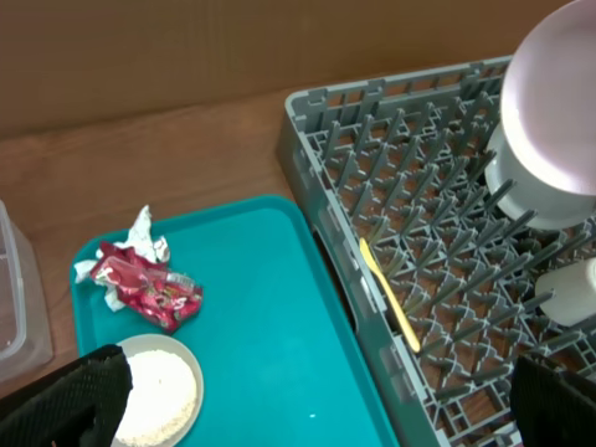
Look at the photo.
Which of these two is further from the camera: the spot at (541,333), the spot at (250,129)?
Answer:
the spot at (250,129)
Straight-line distance, the spot at (302,189) to the spot at (466,34)?
Answer:
47cm
How far back from the lens is the spot at (380,126)?
Answer:
68cm
What's the range from the camera to the spot at (302,189)?
Answer:
57cm
quick q: the spot at (484,391) under 70cm from the cam? (Y/N)
Answer:
Y
the spot at (466,34) or the spot at (114,165) nearer to camera
Answer:
the spot at (114,165)
